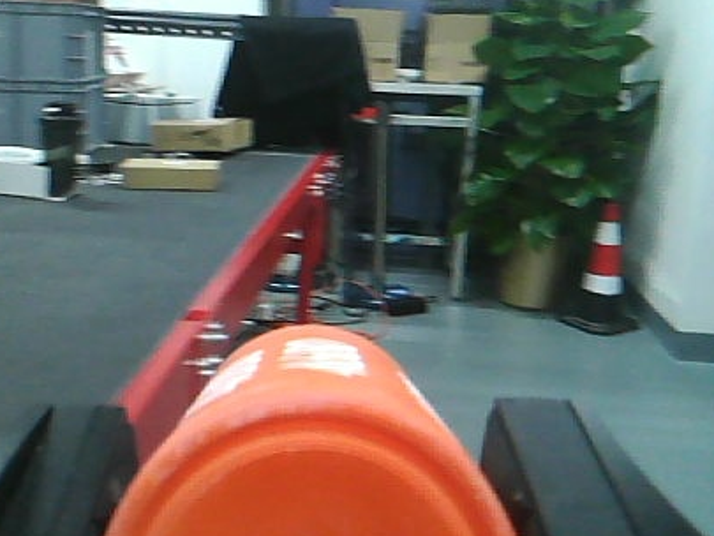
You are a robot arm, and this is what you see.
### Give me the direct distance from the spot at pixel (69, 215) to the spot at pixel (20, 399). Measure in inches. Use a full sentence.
Taking depth into account, the spot at pixel (69, 215) and the spot at pixel (20, 399) are 39.6in apart.

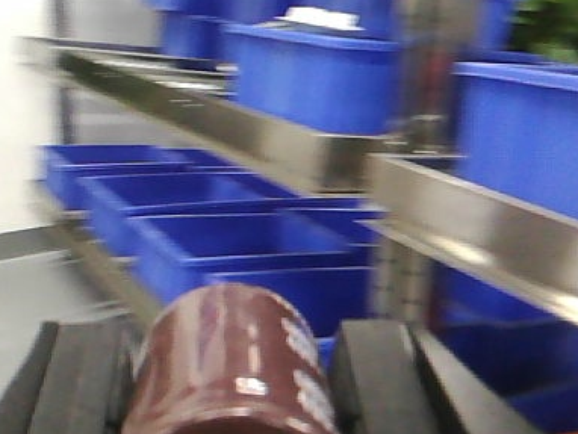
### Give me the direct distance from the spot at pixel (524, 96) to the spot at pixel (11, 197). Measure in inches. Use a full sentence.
Taking depth into account, the spot at pixel (524, 96) and the spot at pixel (11, 197) are 99.9in apart.

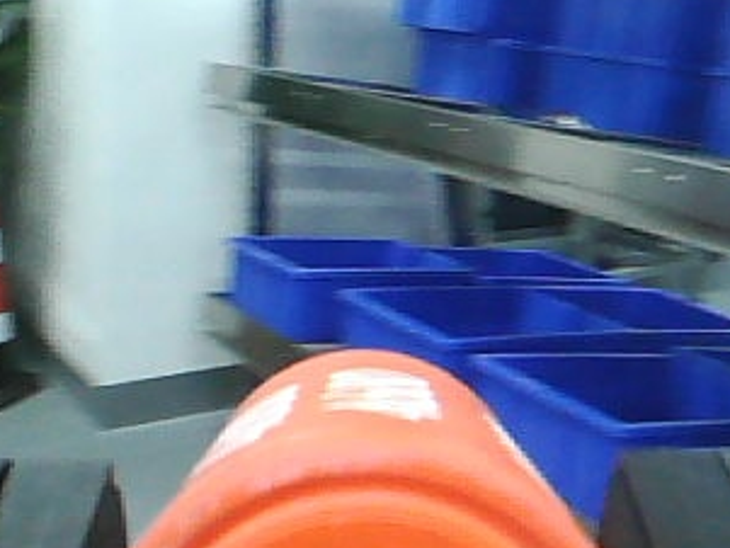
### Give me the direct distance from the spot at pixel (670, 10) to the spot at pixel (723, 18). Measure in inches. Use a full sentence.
Taking depth into account, the spot at pixel (670, 10) and the spot at pixel (723, 18) are 3.1in apart.

